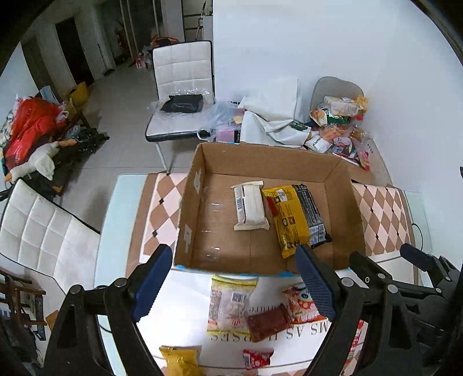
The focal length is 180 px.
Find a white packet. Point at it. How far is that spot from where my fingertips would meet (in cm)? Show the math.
Where the fingertips would meet: at (233, 242), depth ≈ 13.1 cm
White packet: at (248, 196), depth ≈ 37.0 cm
Forward = object depth − fingertip depth = 37.0 − 13.1 = 23.9 cm
Right of the fingertips ≈ 3.1 cm
Down from the fingertips ≈ -3.5 cm
Distance = √(forward² + right² + down²) = √(23.9² + 3.1² + (-3.5)²) = 24.4 cm
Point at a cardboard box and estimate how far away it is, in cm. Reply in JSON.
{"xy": [208, 244], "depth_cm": 35.3}
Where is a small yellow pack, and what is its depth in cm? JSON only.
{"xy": [298, 221], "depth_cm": 34.1}
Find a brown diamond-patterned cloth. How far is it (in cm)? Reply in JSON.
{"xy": [383, 206], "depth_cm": 41.1}
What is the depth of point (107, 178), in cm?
123.6
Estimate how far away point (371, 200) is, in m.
0.42
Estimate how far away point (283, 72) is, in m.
0.77
